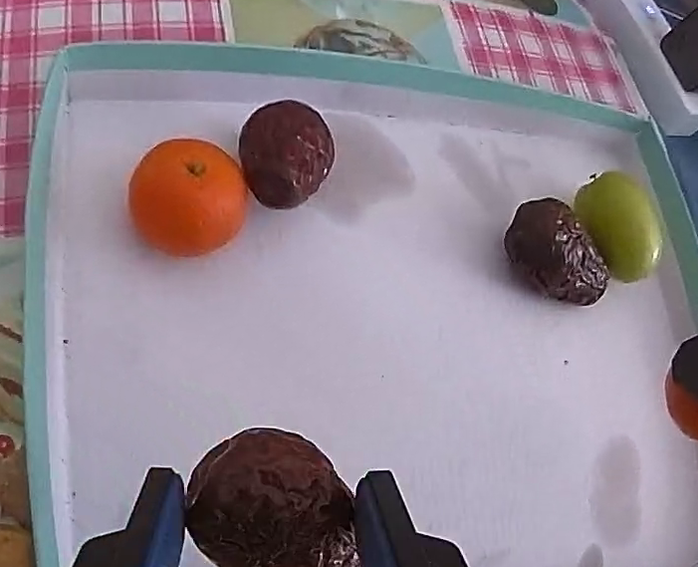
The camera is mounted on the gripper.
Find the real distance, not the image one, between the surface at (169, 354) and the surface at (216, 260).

3.6cm

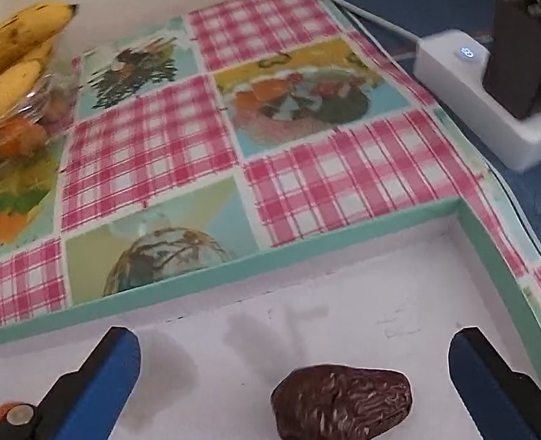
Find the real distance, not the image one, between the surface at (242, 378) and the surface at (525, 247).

15.8cm

